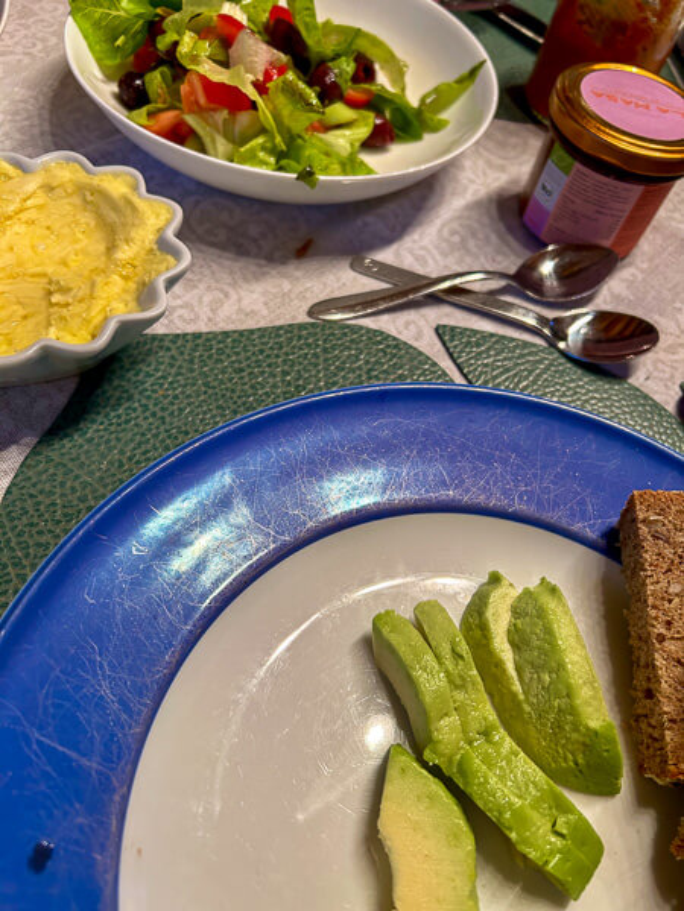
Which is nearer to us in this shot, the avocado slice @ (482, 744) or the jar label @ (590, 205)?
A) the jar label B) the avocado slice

B

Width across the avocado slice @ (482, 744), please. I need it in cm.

1.8cm.

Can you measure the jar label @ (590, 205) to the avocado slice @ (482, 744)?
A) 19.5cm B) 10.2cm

A

